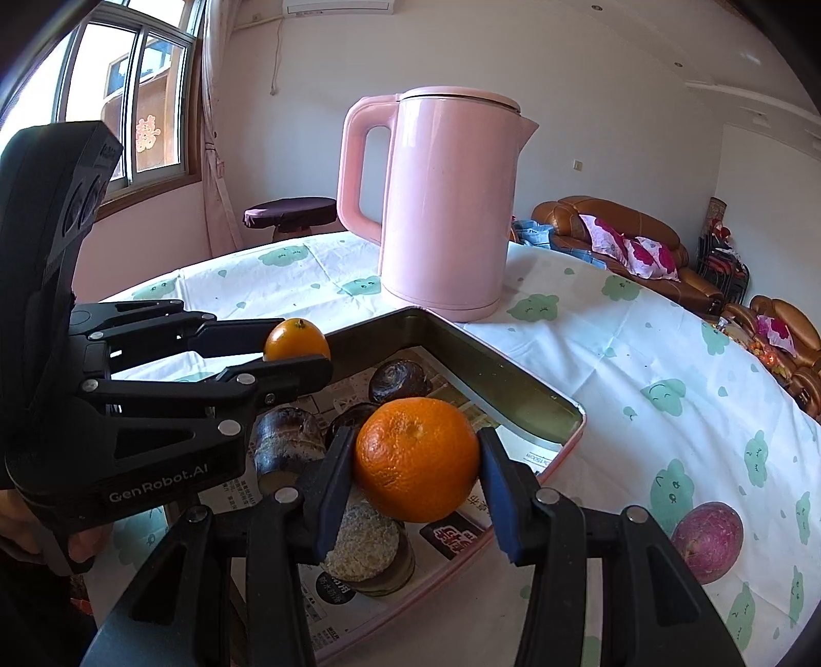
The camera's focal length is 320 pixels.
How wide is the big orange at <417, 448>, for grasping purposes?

4 cm.

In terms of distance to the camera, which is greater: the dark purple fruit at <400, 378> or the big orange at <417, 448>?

The dark purple fruit.

